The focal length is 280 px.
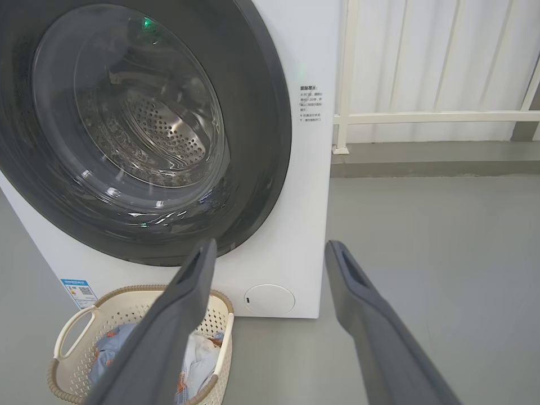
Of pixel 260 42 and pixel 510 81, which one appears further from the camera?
pixel 510 81

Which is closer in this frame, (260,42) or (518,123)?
(260,42)

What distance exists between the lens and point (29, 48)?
0.343 meters

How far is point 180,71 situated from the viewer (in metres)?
0.384

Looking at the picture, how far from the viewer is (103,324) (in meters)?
0.523

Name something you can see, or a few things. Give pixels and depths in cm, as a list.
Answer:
- washing machine door [262,124]: 33.8 cm

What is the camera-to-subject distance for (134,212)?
46.5cm

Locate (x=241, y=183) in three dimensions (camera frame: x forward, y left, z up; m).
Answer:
(0.394, 0.041, 0.026)

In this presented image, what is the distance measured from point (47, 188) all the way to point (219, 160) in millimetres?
279

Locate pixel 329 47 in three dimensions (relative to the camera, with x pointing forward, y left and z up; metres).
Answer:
(0.328, -0.069, 0.181)

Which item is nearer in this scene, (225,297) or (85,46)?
(85,46)

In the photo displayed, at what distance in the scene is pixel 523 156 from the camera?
1.168 metres

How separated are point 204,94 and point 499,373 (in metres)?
0.693

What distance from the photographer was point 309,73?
1.128 feet

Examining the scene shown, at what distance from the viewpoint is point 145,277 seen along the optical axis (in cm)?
55.8

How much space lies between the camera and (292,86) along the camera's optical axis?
353mm

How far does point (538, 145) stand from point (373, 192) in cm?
84.6

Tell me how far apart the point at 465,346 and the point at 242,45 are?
0.658m
